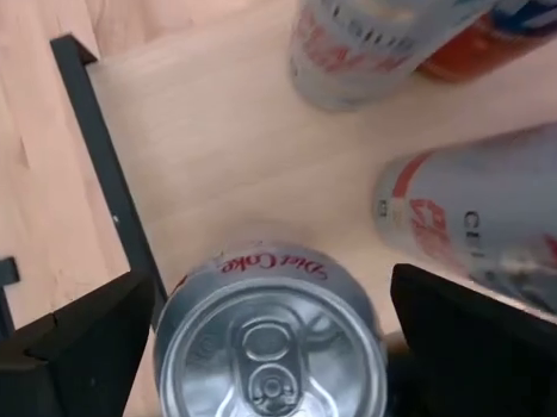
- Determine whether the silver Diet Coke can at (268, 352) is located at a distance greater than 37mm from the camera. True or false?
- true
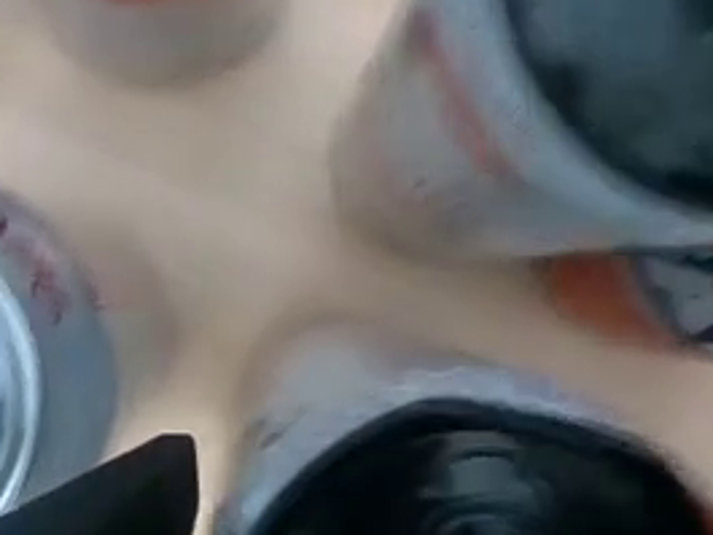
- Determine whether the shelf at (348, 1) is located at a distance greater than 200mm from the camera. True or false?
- true
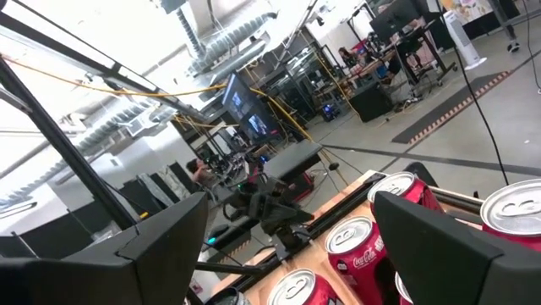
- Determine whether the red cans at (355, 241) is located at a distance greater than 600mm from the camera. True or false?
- false
